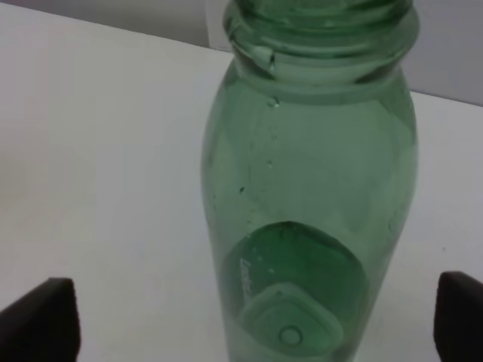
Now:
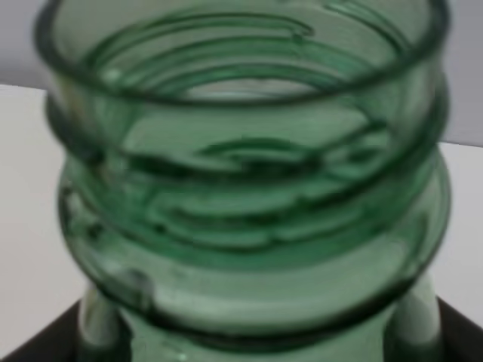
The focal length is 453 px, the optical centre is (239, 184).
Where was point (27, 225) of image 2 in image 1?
[58, 129]
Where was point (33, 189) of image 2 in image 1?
[62, 100]
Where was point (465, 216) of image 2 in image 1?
[439, 154]
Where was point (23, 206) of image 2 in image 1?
[54, 113]
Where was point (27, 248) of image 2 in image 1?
[58, 147]
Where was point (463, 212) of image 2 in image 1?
[437, 151]
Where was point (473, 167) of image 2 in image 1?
[453, 116]
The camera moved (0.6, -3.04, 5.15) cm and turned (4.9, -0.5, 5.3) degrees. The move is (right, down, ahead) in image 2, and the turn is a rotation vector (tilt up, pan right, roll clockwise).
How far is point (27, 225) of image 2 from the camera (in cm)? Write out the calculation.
In image 1: (58, 129)
Lens distortion: small
Corrected for the turn = (58, 129) rotated by (-4.9, 0.5, -5.3) degrees = (61, 185)
Parallax in y = 185 - 225 = -40 px
Pixels from centre = 185 - 184 = 1 px
Depth = (focal length · move down - pixels from centre · move ahead) / parallax = (453 · (-3.04) - 1 · 5.15) / (-40) = (-1377.12 - 5.15) / (-40) = -1382.27 / (-40) = 34.6 cm
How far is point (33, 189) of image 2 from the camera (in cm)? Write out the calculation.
In image 1: (62, 100)
Lens distortion: small
Corrected for the turn = (62, 100) rotated by (-4.9, 0.5, -5.3) degrees = (63, 156)
Parallax in y = 156 - 189 = -33 px
Pixels from centre = 156 - 184 = -28 px
Depth = (focal length · move down - pixels from centre · move ahead) / parallax = (453 · (-3.04) - (-28) · 5.15) / (-33) = (-1377.12 - (-144.2)) / (-33) = -1232.92 / (-33) = 37.4 cm
